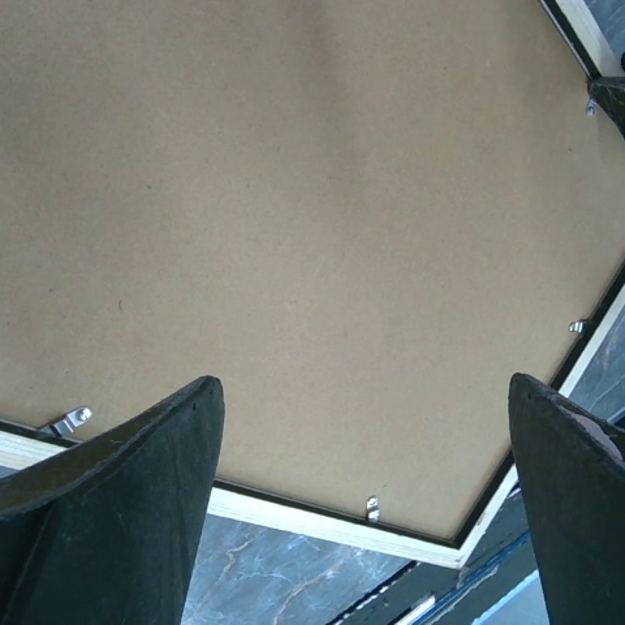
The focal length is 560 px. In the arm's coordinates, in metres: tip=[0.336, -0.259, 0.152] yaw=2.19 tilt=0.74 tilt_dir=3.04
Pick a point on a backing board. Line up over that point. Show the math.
Backing board: pixel (298, 198)
Spot straight below the gripper: (210, 266)
Offset right in the picture ≈ 0.046 m
Offset up in the picture ≈ 0.027 m
Picture right, in the arm's axes = (cos(yaw), sin(yaw)) = (cos(2.19), sin(2.19)) = (-0.580, 0.814)
Picture up, in the arm's axes = (-sin(yaw), cos(yaw)) = (-0.814, -0.580)
Move = offset right × picture right + offset up × picture up = 0.046 × (-0.580, 0.814) + 0.027 × (-0.814, -0.580) = (-0.049, 0.022) m
Target = tip + move = (0.336, -0.259) + (-0.049, 0.022) = (0.287, -0.237) m
Length of the move = √((-0.049)² + 0.022²) = 0.054 m
Lined up before the move (within 0.02 m)? 0.054 ≥ 0.02, so no
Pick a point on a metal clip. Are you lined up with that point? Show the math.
Metal clip: pixel (80, 416)
Spot straight below the gripper: (210, 266)
Offset right in the picture ≈ -0.066 m
Offset up in the picture ≈ -0.060 m
Picture right, in the arm's axes = (cos(yaw), sin(yaw)) = (cos(2.19), sin(2.19)) = (-0.580, 0.814)
Picture up, in the arm's axes = (-sin(yaw), cos(yaw)) = (-0.814, -0.580)
Move = offset right × picture right + offset up × picture up = -0.066 × (-0.580, 0.814) + (-0.060) × (-0.814, -0.580) = (0.087, -0.019) m
Target = tip + move = (0.336, -0.259) + (0.087, -0.019) = (0.423, -0.278) m
Length of the move = √(0.087² + (-0.019)²) = 0.089 m
Lined up (within 0.02 m)? 0.089 ≥ 0.02, so no
